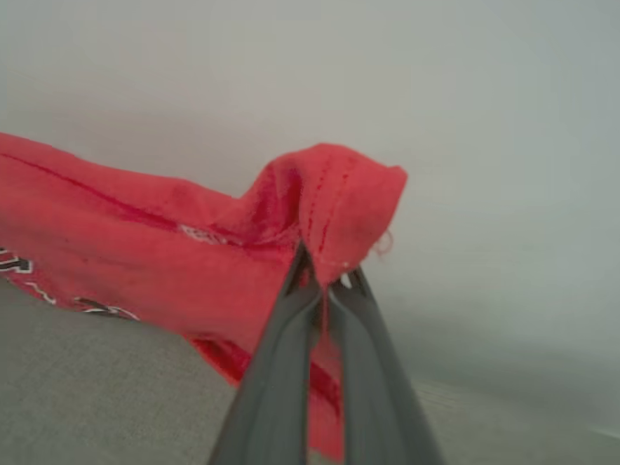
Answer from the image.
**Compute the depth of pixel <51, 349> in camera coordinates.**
8.9 in

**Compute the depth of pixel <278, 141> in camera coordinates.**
10.8 in

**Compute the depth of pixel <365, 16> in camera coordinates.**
7.9 in

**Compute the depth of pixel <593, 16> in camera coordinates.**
6.7 in

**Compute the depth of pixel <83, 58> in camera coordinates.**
10.5 in

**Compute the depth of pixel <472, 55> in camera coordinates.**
7.9 in

